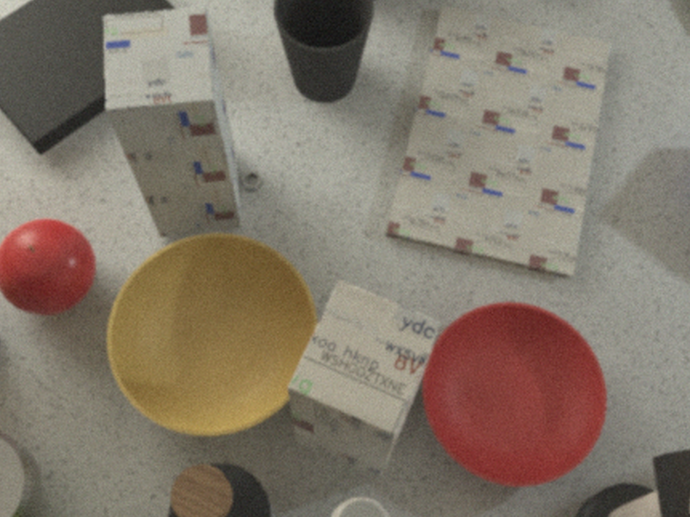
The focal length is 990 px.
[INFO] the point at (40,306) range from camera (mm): 749
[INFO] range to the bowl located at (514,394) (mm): 771
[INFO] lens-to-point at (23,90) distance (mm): 836
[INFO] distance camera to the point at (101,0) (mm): 869
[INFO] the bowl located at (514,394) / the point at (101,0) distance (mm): 490
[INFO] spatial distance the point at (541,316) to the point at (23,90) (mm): 468
